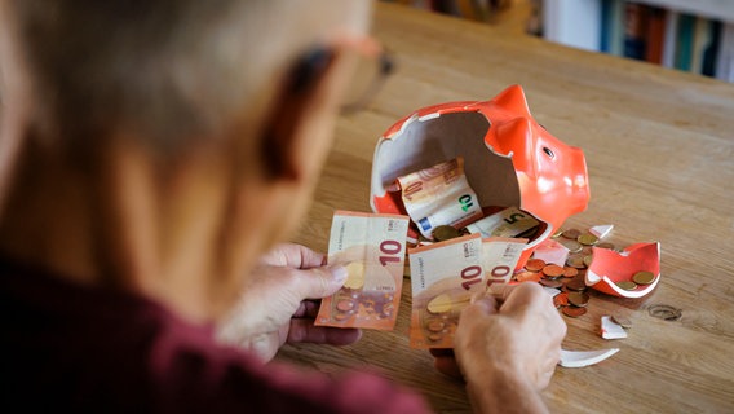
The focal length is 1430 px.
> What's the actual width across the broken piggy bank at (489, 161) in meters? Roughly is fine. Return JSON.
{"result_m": 0.2}
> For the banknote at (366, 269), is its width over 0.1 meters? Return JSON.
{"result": false}
